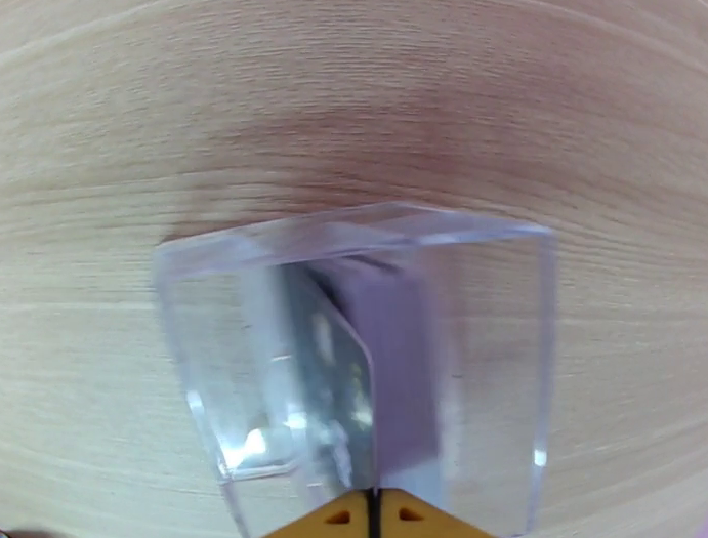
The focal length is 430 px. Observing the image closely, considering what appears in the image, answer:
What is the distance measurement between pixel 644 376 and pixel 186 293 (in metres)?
0.220

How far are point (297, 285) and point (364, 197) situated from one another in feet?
0.127

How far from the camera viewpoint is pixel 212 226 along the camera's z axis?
5.87 inches

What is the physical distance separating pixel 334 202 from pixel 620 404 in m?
0.173

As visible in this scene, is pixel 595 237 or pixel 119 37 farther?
pixel 595 237

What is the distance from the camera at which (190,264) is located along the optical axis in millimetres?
151

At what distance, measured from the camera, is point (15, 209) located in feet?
0.457

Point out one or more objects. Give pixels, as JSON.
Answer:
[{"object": "credit card", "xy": [402, 367]}]

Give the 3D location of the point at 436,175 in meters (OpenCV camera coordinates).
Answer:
(0.029, -0.034, 0.151)

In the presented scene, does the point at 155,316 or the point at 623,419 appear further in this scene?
the point at 623,419

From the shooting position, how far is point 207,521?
0.590 feet

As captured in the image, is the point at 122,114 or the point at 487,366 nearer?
the point at 122,114

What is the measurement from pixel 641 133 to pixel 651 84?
0.088 feet

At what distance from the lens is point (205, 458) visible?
171 mm

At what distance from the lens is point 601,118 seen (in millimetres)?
149

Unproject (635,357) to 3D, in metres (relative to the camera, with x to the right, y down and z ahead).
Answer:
(0.140, 0.042, 0.176)

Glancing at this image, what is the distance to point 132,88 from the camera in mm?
135

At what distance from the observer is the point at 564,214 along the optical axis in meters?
0.158
